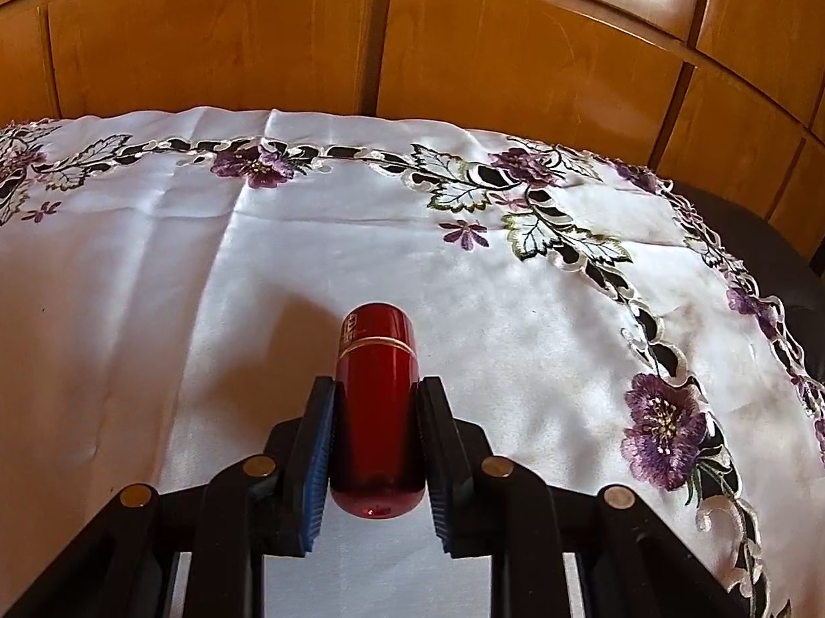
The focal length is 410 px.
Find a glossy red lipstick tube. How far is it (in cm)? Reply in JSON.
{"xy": [376, 462], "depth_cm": 9.3}
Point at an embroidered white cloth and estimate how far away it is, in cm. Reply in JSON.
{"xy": [136, 291], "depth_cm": 16.2}
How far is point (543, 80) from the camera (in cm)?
38.3
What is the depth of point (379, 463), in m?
0.09
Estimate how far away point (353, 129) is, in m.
0.33
